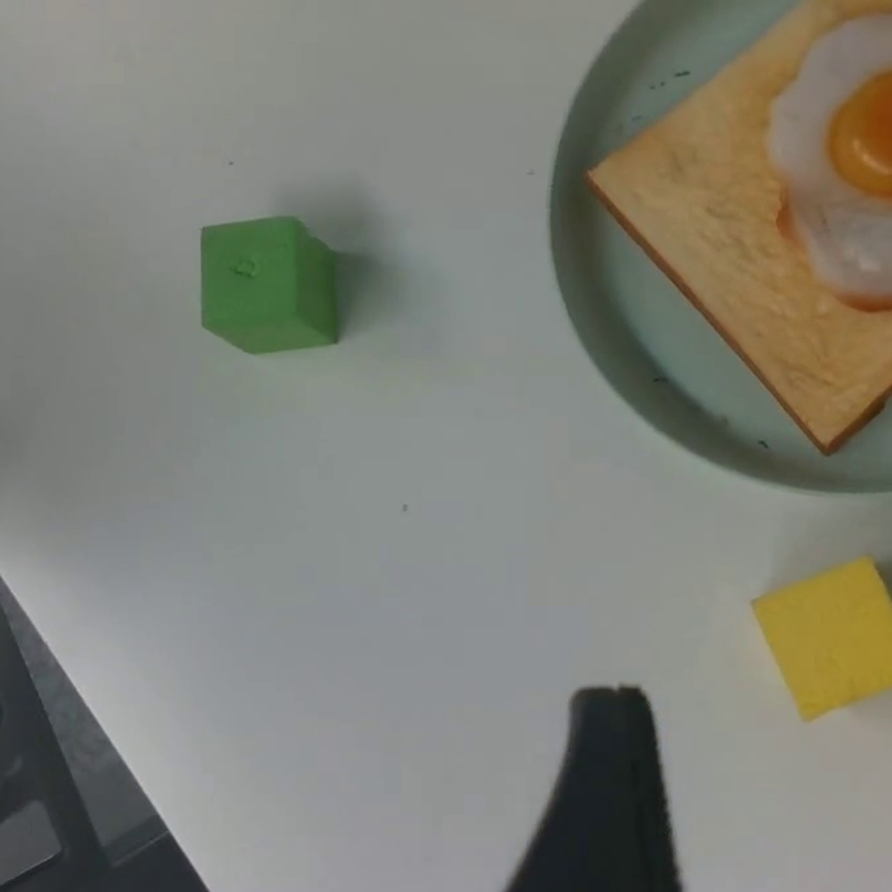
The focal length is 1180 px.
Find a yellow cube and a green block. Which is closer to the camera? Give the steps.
Yellow cube: at (828, 618), depth: about 32.3 cm
Green block: at (265, 263), depth: about 38.9 cm
Compare the depths: 32.3 < 38.9
Closer: yellow cube
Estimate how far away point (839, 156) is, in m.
0.35
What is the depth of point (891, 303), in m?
0.35
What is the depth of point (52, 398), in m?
0.45
